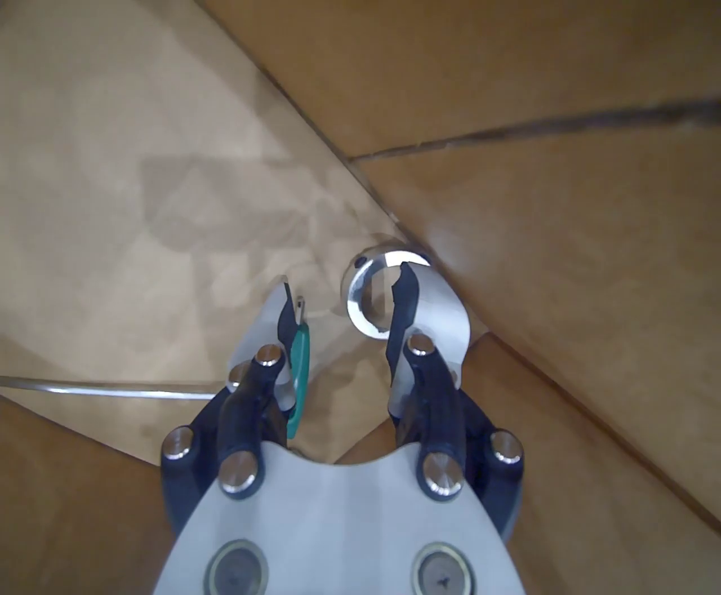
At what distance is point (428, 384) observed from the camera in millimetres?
75

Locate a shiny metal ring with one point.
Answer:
[354, 306]

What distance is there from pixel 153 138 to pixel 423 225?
0.118 metres

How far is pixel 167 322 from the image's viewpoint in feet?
0.444

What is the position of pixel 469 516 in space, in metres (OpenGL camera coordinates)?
(0.023, -0.046, -0.050)

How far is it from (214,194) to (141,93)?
46 millimetres

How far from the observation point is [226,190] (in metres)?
0.120

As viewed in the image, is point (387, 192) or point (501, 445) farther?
point (387, 192)

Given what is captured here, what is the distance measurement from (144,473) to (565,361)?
0.792 ft

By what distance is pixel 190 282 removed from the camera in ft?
0.429

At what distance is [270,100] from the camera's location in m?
0.113

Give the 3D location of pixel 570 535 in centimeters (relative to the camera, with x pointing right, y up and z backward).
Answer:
(9.3, -10.7, -10.1)

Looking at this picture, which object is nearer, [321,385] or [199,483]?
[199,483]

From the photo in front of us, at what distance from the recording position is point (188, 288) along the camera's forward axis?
0.132m

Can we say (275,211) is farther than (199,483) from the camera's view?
Yes

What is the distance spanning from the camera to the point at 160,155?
0.109m

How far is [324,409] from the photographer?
0.182 m

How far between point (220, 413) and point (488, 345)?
6.66 inches
